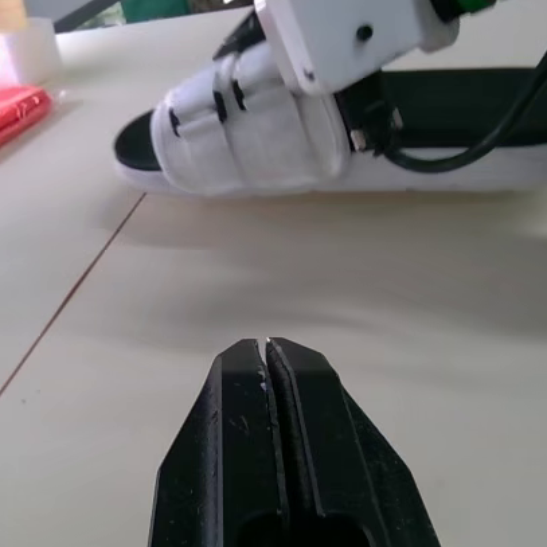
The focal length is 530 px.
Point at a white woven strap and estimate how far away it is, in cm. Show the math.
Location: (231, 132)
Edge pixels: (219, 61), (269, 190)
Span in the image = √((269 − 219)² + (190 − 61)²) = 138 px
Physical span ≈ 6.7 cm
Distance = focal length × physical span / span in the image = 530 × 6.7 / 138 = 25.7 cm
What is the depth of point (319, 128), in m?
0.239
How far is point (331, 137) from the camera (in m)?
0.239
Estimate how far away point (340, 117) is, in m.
0.233
